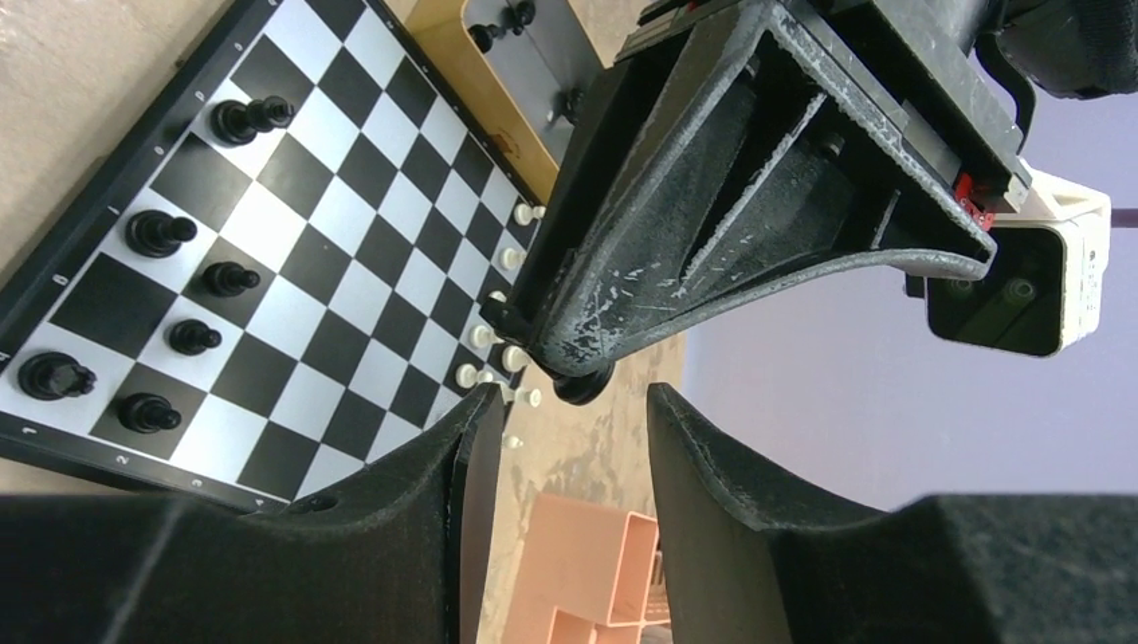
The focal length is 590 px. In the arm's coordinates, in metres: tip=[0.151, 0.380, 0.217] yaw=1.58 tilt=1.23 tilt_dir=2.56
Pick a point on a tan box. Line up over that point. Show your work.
Tan box: pixel (490, 81)
Going straight down, the gripper lands at: (199, 366)
Gap right in the image ≈ 0.154 m
Gap up in the image ≈ 0.174 m
Image right, in the arm's axes = (cos(yaw), sin(yaw)) = (cos(1.58), sin(1.58)) = (-0.009, 1.000)
Image up, in the arm's axes = (-sin(yaw), cos(yaw)) = (-1.000, -0.009)
Move = gap right * image right + gap up * image up = 0.154 * (-0.009, 1.000) + 0.174 * (-1.000, -0.009) = (-0.175, 0.152) m
New position = tip + move = (0.151, 0.380) + (-0.175, 0.152) = (-0.024, 0.532) m
Length of the move = sqrt((-0.175)^2 + 0.152^2) = 0.232 m
Lined up to begin with (within 0.02 m)? 0.232 >= 0.02, so no
